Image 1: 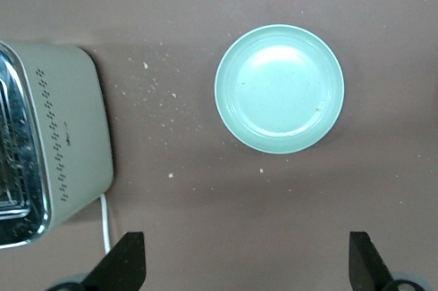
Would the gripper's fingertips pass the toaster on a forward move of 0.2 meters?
Nope
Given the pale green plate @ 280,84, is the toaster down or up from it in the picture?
down
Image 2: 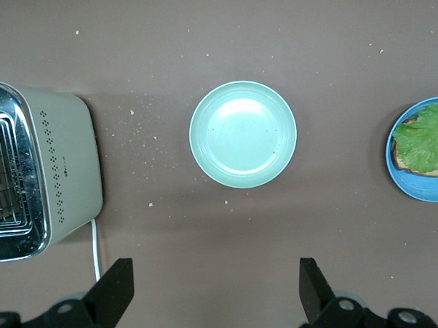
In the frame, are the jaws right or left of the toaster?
right
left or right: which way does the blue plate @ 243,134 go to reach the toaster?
left
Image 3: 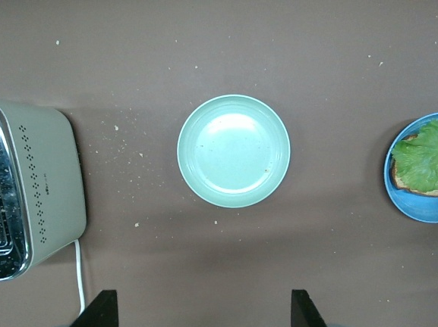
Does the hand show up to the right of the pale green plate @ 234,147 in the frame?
Nope
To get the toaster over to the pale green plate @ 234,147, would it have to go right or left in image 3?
right
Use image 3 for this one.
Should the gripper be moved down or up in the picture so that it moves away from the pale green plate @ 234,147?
down
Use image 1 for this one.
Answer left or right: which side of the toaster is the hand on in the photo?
right
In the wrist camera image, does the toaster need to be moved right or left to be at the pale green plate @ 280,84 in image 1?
right
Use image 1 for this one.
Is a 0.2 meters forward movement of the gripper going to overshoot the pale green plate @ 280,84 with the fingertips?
Nope
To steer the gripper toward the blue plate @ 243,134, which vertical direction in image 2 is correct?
up
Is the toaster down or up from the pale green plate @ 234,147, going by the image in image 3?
down
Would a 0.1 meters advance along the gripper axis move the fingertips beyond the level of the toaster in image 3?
Nope
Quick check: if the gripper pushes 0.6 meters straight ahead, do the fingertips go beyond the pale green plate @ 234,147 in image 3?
Yep
